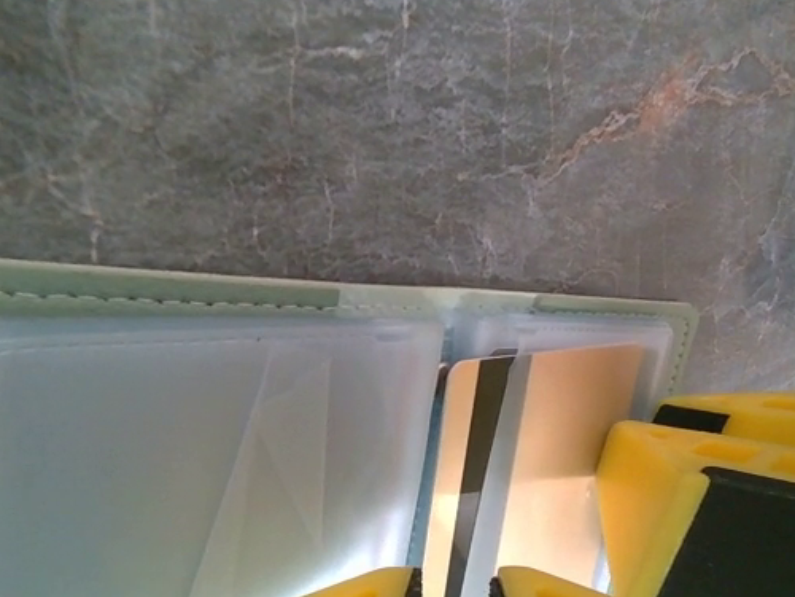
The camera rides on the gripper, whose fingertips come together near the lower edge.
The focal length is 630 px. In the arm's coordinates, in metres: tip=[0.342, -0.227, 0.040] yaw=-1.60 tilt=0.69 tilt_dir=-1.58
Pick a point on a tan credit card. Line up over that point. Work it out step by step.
Tan credit card: at (542, 441)
Going straight down, the gripper lands at: (388, 533)
Error right in the picture: about 0.037 m
Error up in the picture: about 0.003 m
Picture right, in the arm's axes = (cos(yaw), sin(yaw)) = (cos(-1.60), sin(-1.60)) = (-0.029, -1.000)
Picture up, in the arm's axes = (-sin(yaw), cos(yaw)) = (1.000, -0.029)
Move = error right * picture right + error up * picture up = 0.037 * (-0.029, -1.000) + 0.003 * (1.000, -0.029) = (0.002, -0.037) m
Target = tip + move = (0.342, -0.227) + (0.002, -0.037) = (0.344, -0.264) m
Length of the move = sqrt(0.002^2 + (-0.037)^2) = 0.037 m
Lined up to begin with (within 0.02 m)? 0.037 >= 0.02, so no
